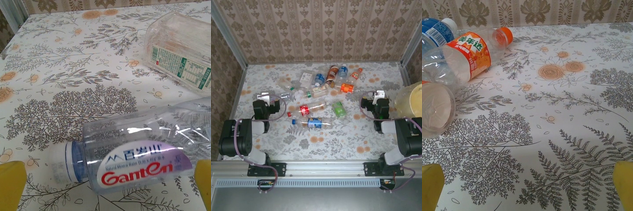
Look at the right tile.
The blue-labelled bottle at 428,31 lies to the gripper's left.
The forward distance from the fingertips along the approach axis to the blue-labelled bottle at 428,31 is 20.9 centimeters.
